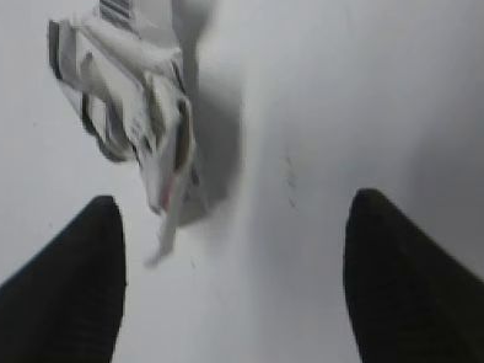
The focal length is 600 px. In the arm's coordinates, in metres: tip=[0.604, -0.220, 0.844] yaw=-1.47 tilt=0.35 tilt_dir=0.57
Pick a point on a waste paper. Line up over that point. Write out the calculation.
Waste paper: at (132, 106)
Going straight down, the gripper lands at: (264, 179)
Offset right in the picture: about -0.038 m
Offset up in the picture: about 0.022 m
Picture right, in the arm's axes = (cos(yaw), sin(yaw)) = (cos(-1.47), sin(-1.47)) = (0.101, -0.995)
Picture up, in the arm's axes = (-sin(yaw), cos(yaw)) = (0.995, 0.101)
Move = offset right * picture right + offset up * picture up = -0.038 * (0.101, -0.995) + 0.022 * (0.995, 0.101) = (0.018, 0.040) m
Target = tip + move = (0.604, -0.220) + (0.018, 0.040) = (0.622, -0.180) m
Length of the move = sqrt(0.018^2 + 0.040^2) = 0.044 m
Lined up already (within 0.02 m)? 0.044 >= 0.02, so no
